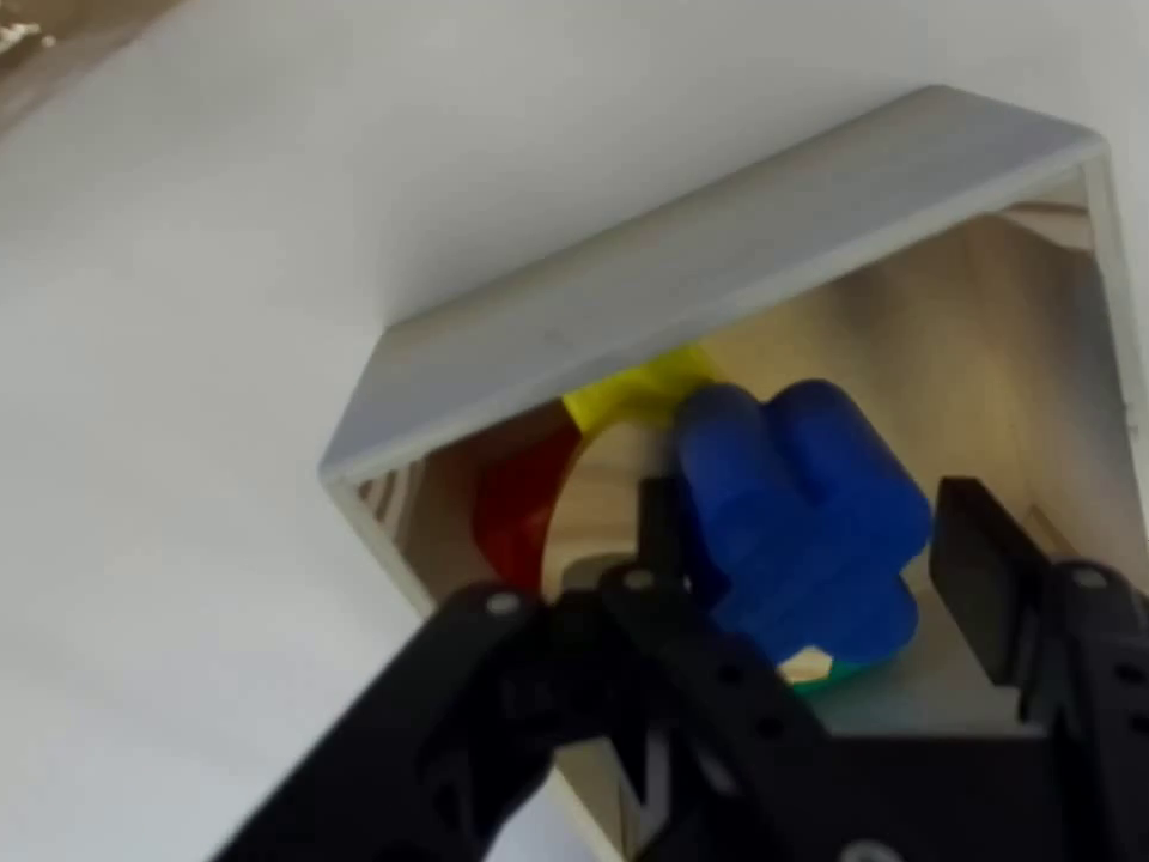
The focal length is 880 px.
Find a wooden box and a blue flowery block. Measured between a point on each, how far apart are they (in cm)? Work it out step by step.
Wooden box: at (712, 268), depth ≈ 14.7 cm
Blue flowery block: at (808, 575), depth ≈ 14.1 cm
Gap in the image plane ≈ 5.2 cm
Depth gap = 14.7 - 14.1 = 0.6 cm
Straight-line distance = sqrt(gap in the image plane^2 + depth gap^2) = sqrt(5.2^2 + 0.6^2) = 5.2 cm
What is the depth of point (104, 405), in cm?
19.7
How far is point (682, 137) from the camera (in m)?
0.18
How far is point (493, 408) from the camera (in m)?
0.14
